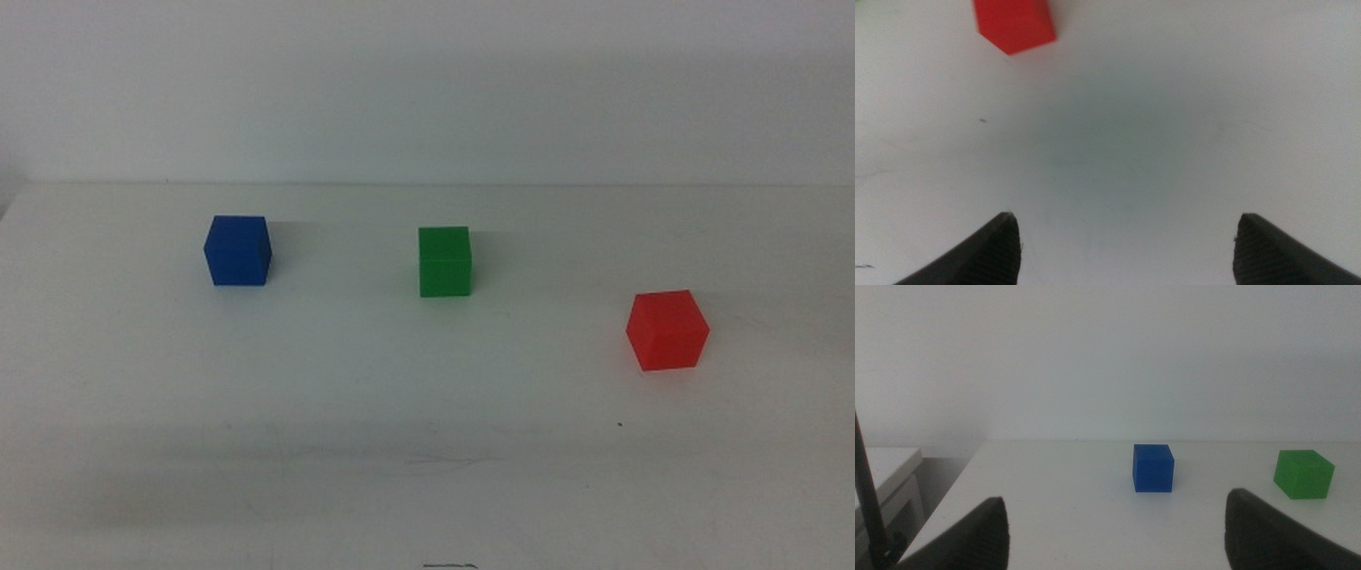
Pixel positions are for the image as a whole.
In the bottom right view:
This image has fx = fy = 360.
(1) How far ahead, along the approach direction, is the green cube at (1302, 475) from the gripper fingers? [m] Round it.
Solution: 0.31
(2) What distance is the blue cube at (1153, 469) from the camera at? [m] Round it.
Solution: 0.49
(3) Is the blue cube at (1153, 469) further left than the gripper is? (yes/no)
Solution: no
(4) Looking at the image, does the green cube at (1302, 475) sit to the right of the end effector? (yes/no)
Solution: yes
